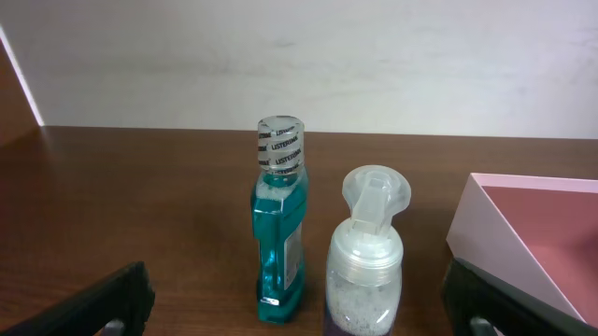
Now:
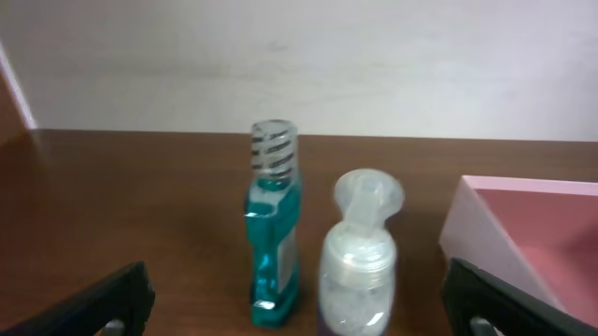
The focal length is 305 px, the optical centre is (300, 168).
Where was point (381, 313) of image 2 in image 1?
[388, 310]
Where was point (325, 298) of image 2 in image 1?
[332, 294]
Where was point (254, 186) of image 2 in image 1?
[261, 182]
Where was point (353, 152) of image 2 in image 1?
[359, 149]
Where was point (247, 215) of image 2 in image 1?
[253, 211]
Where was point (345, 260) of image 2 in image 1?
[352, 257]
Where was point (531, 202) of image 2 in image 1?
[540, 199]
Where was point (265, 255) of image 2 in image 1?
[271, 251]
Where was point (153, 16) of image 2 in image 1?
[159, 13]
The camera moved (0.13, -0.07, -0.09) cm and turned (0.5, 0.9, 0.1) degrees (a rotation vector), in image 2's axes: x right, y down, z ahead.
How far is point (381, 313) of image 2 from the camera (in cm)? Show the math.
Match in image 1: (388, 310)
Lens distortion: small
Without the rotation = (388, 310) rotated by (-0.5, -0.9, -0.1) degrees = (383, 312)
Parallax in x = 383 - 381 = 2 px, too small to triangulate
Depth by eye ≈ 16.2 cm
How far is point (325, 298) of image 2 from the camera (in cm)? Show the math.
Match in image 1: (332, 294)
Lens distortion: small
Without the rotation = (332, 294) rotated by (-0.5, -0.9, -0.1) degrees = (327, 297)
Parallax in x = 327 - 325 = 2 px, too small to triangulate
Depth by eye ≈ 17.1 cm
